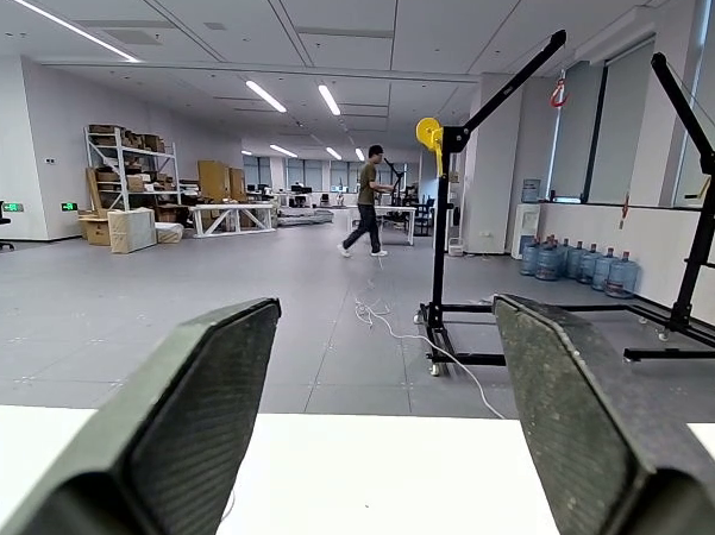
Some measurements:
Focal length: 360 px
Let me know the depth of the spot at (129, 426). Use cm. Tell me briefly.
5.3cm, roughly.
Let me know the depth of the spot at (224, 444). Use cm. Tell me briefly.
7.2cm, roughly.
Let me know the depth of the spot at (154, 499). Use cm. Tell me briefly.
5.4cm, roughly.
